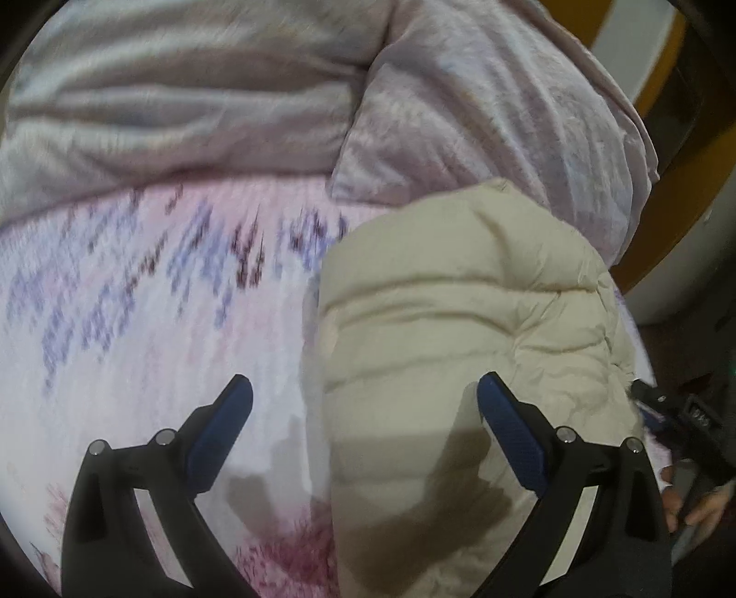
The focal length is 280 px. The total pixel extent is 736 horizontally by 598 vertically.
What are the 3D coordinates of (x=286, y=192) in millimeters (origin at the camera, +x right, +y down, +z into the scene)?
(-87, -117, 282)

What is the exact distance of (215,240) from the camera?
8.73 inches

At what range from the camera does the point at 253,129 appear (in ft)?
0.752

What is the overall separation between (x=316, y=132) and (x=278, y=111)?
5.4cm

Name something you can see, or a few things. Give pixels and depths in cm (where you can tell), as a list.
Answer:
- cream quilted puffer jacket [460,330]
- pale lilac fleece blanket [230,101]: 20.0 cm

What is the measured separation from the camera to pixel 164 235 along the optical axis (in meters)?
0.210

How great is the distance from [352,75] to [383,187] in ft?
0.498

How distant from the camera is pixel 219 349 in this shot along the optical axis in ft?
0.569

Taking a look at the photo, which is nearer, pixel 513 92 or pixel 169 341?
pixel 169 341

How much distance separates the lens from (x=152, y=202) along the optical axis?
22.6 cm

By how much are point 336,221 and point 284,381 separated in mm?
172

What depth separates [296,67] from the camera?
0.214 m

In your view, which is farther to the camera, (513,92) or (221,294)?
(513,92)

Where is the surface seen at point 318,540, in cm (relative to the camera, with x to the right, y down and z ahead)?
(-2.9, 14.2, 12.2)

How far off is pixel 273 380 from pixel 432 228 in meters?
0.138

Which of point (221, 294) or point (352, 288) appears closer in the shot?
point (352, 288)

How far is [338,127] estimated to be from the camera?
0.925 ft

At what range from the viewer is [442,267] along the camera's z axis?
148 mm
